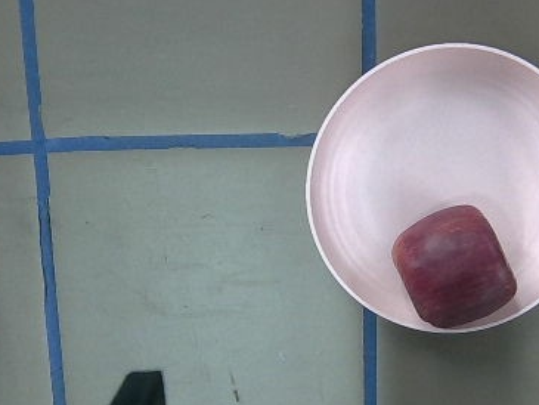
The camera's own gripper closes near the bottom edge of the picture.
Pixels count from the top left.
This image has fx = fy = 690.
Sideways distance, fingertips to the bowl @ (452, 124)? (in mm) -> right by 72
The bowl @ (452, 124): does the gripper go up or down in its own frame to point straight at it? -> up
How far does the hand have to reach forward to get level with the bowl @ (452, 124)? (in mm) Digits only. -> 341
